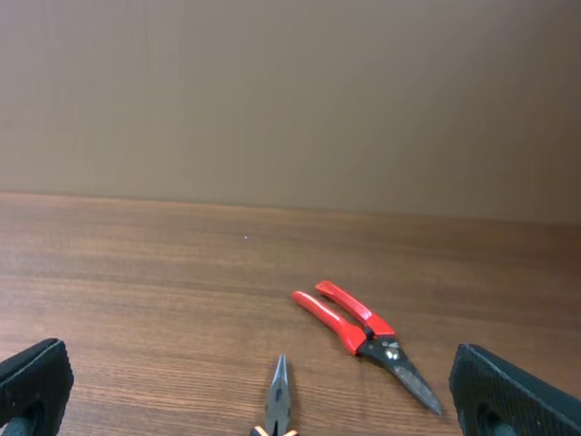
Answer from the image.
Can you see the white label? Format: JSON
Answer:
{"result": false}
Does this frame include the thin nose? Format: JSON
Answer:
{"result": true}
